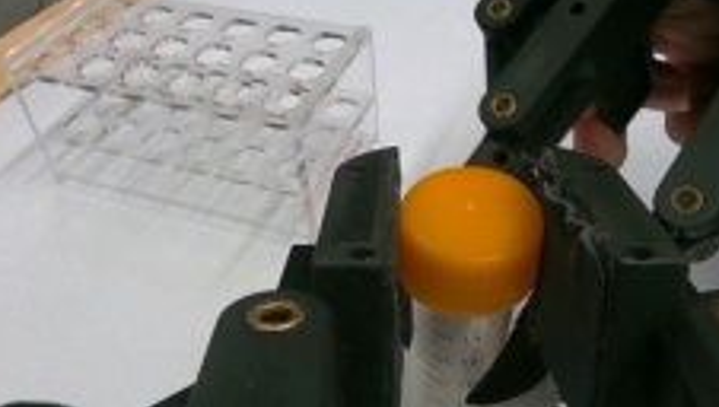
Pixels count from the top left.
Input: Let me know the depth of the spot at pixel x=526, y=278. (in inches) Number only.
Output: 4.1
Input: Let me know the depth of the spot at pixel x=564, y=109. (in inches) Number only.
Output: 5.7
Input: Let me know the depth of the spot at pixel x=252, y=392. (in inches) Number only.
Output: 2.4
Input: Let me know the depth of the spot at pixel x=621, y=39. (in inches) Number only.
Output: 5.8
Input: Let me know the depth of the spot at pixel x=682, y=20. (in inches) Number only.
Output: 6.7
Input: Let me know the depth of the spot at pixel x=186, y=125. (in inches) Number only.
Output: 13.7
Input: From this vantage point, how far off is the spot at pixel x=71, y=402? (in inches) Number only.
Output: 11.0
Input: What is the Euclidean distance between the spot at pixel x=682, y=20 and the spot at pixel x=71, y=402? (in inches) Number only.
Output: 10.0
